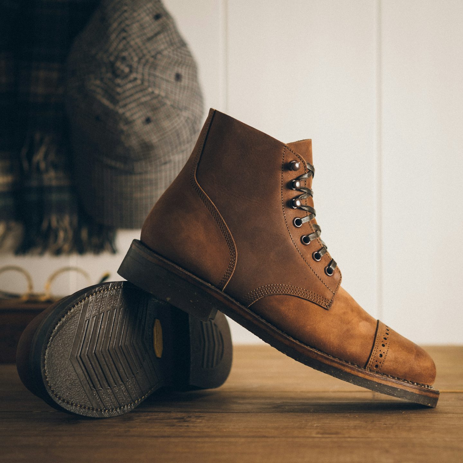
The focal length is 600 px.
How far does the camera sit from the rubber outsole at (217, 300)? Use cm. 52.7 centimetres
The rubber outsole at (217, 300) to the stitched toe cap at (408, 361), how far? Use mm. 173 millimetres
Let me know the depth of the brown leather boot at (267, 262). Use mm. 525 millimetres
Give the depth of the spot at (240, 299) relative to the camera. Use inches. 20.8 inches
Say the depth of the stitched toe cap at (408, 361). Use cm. 51.8 centimetres
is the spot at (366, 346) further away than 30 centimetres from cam yes
